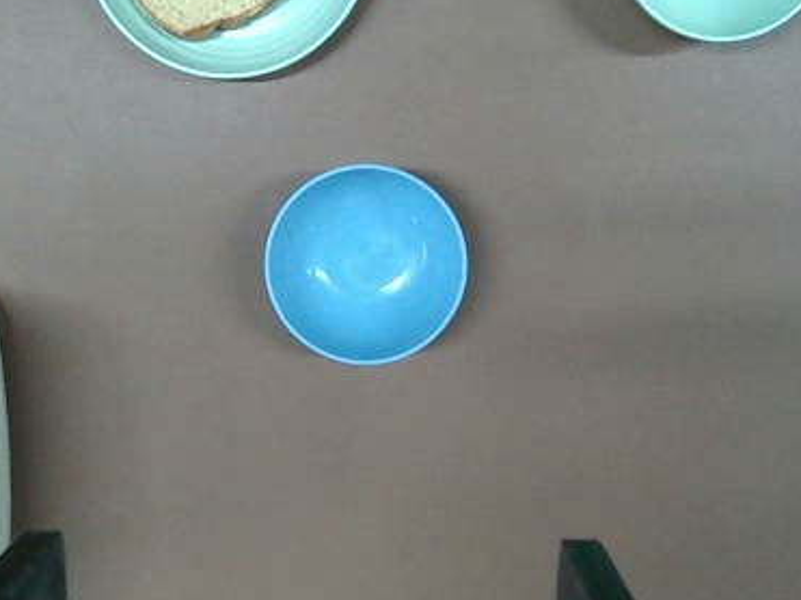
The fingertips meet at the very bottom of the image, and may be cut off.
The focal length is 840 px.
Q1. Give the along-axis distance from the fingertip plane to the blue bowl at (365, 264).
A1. 44.0 cm

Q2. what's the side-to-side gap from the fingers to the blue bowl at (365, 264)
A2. right 1.0 cm

